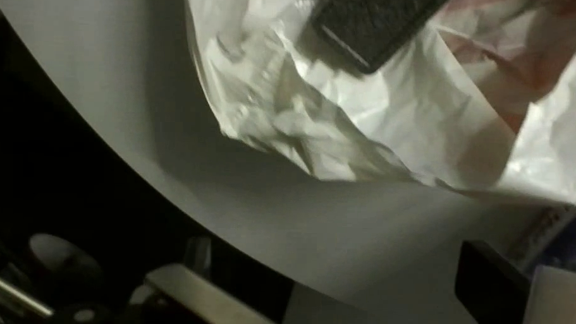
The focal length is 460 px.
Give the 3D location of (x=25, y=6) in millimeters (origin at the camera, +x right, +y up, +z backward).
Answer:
(-231, 137, -400)

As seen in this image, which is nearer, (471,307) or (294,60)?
(471,307)

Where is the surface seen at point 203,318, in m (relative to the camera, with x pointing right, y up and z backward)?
(-0.018, -0.034, -0.097)

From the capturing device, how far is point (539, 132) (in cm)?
23.5

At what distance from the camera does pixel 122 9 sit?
14.93 inches

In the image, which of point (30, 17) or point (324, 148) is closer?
point (324, 148)

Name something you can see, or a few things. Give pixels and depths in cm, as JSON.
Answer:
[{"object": "white plastic bag", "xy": [428, 119], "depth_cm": 28.9}, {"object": "worktop", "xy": [106, 60], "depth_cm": 42.0}, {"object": "dark block", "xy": [398, 11], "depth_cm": 29.0}]

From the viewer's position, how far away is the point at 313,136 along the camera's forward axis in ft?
0.93

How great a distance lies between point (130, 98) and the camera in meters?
0.45

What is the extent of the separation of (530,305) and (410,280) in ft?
1.36

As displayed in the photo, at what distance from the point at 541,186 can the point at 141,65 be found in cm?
32.5

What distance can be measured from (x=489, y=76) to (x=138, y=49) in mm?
278

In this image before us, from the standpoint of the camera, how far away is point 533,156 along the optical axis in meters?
0.23

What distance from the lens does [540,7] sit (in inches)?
11.47

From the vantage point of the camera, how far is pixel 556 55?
0.27 m

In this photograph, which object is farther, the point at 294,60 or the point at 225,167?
the point at 225,167

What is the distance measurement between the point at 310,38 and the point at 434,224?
225 mm

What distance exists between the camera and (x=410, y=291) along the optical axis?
1.711 ft
